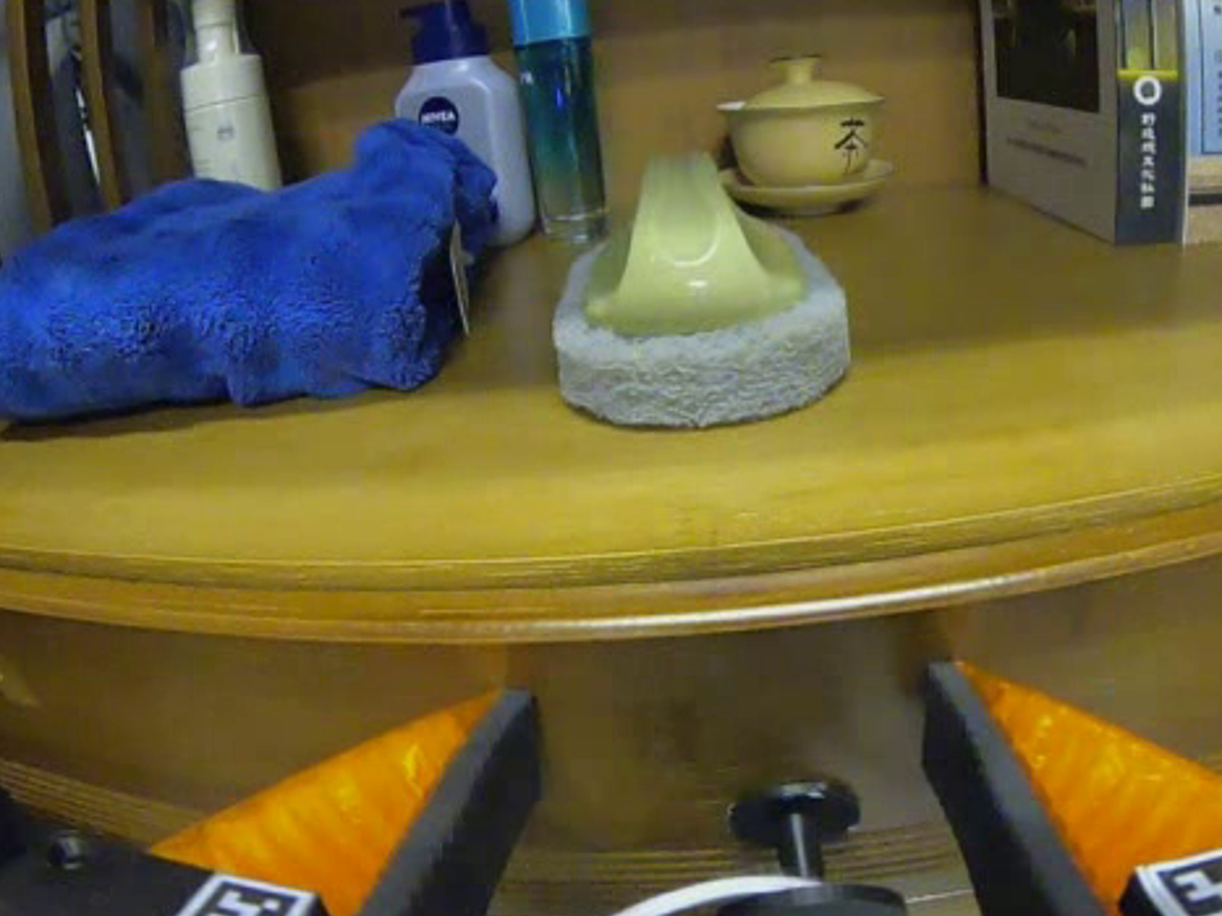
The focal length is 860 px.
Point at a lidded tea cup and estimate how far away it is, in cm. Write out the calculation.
Position in the image: (804, 132)
Edges: (722, 143), (878, 129)
Span in pixels = sqrt((878 - 722)**2 + (143 - 129)**2) = 157 px
Real span ~ 7.8 cm
Depth = focal length * real span / span in pixels = 860 * 7.8 / 157 = 42.7 cm
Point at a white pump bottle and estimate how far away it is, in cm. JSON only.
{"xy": [226, 79], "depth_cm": 36.3}
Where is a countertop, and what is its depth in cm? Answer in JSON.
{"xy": [1063, 412], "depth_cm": 19.1}
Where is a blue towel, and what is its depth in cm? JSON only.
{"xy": [213, 294], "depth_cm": 20.6}
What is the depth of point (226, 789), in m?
0.156
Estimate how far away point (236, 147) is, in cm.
37.5
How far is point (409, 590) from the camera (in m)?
0.151
